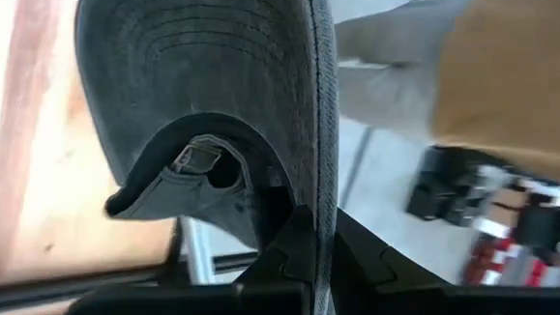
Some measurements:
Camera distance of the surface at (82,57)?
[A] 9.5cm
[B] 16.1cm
[B]
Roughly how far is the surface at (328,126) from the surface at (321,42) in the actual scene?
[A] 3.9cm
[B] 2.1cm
[B]
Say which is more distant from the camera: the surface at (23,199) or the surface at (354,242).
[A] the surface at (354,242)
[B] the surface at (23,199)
[B]
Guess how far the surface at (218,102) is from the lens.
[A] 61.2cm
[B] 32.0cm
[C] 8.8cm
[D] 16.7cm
[D]
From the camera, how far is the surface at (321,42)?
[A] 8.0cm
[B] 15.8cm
[A]
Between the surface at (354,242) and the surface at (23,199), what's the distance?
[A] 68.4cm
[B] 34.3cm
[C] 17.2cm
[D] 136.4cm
[B]
